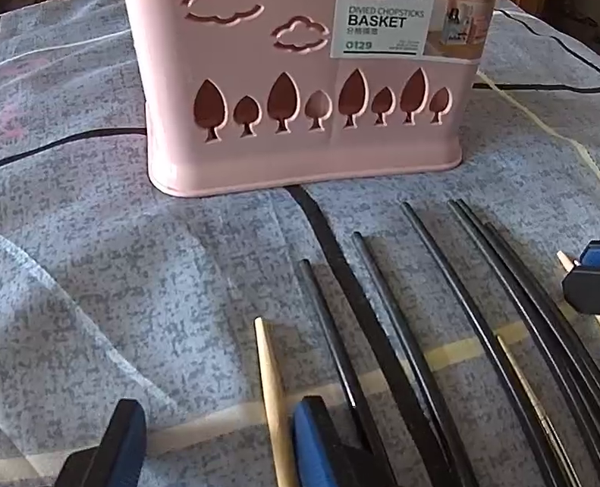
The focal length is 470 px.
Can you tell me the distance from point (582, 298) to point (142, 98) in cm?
22.8

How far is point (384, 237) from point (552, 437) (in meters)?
0.092

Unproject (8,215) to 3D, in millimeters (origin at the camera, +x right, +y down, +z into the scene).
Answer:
(-118, -14, 165)

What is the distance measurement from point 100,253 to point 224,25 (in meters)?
0.090

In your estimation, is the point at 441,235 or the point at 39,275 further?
the point at 441,235

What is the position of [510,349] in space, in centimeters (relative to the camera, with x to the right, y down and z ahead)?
(7.2, 3.3, 14.3)

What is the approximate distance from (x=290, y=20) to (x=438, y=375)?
0.123 m

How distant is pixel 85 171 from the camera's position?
7.35 inches

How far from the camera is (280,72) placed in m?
0.160

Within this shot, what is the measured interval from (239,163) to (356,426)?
11.1 cm

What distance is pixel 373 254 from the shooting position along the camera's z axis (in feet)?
0.539

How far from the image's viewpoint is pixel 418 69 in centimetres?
17.3

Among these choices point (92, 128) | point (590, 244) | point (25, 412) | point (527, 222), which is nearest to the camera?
point (25, 412)

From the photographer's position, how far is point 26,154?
0.195 m

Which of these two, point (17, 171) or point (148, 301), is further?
point (17, 171)

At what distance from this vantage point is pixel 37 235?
0.517 ft

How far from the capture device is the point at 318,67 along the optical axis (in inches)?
6.36

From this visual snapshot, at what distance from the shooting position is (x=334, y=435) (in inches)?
3.84

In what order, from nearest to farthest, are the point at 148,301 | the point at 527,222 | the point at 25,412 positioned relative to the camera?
the point at 25,412, the point at 148,301, the point at 527,222

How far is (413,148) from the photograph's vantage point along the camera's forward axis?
0.201 meters

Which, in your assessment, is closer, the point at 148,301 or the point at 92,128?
the point at 148,301

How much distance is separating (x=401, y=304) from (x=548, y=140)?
159mm

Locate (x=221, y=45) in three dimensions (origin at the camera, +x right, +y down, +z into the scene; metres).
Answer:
(-0.024, -0.067, 0.146)
